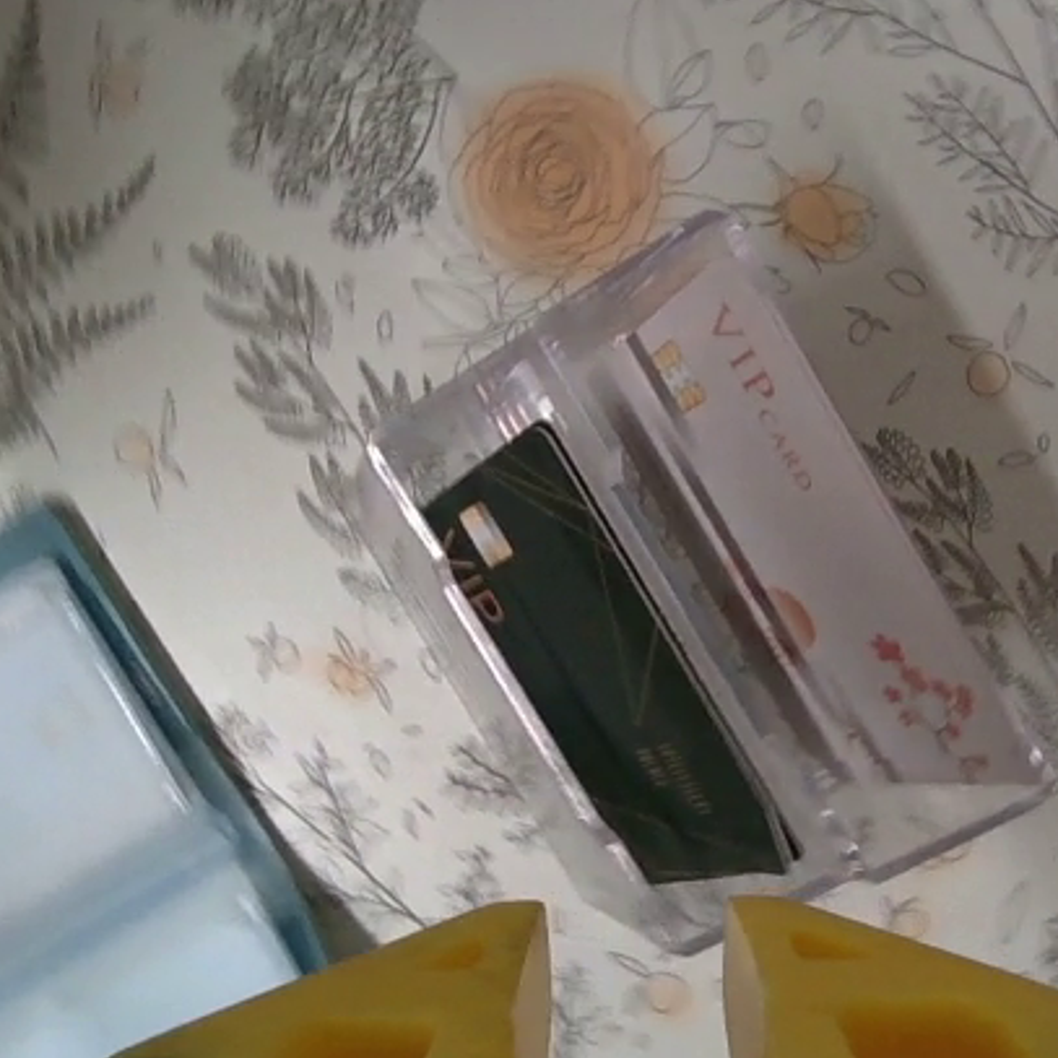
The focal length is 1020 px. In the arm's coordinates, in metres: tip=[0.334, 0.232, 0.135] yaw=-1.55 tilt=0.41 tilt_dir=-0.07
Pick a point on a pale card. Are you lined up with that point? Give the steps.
Pale card: pixel (788, 521)
Spot straight below the gripper: (612, 741)
Error right in the picture ≈ 0.028 m
Error up in the picture ≈ 0.039 m
Picture right, in the arm's axes = (cos(yaw), sin(yaw)) = (cos(-1.55), sin(-1.55)) = (0.021, -1.000)
Picture up, in the arm's axes = (-sin(yaw), cos(yaw)) = (1.000, 0.021)
Move = error right × picture right + error up × picture up = 0.028 × (0.021, -1.000) + 0.039 × (1.000, 0.021) = (0.040, -0.027) m
New position = tip + move = (0.334, 0.232) + (0.040, -0.027) = (0.374, 0.205) m
Distance to move = √(0.040² + (-0.027)²) = 0.048 m
Lined up (within 0.02 m)? 0.048 ≥ 0.02, so no
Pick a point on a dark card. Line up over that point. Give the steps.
Dark card: pixel (606, 690)
Spot straight below the gripper: (612, 741)
Error right in the picture ≈ -0.001 m
Error up in the picture ≈ 0.010 m
Picture right, in the arm's axes = (cos(yaw), sin(yaw)) = (cos(-1.55), sin(-1.55)) = (0.021, -1.000)
Picture up, in the arm's axes = (-sin(yaw), cos(yaw)) = (1.000, 0.021)
Move = error right × picture right + error up × picture up = -0.001 × (0.021, -1.000) + 0.010 × (1.000, 0.021) = (0.010, 0.001) m
New position = tip + move = (0.334, 0.232) + (0.010, 0.001) = (0.344, 0.233) m
Distance to move = √(0.010² + 0.001²) = 0.010 m
Lined up already (within 0.02 m)? 0.010 < 0.02, so yes
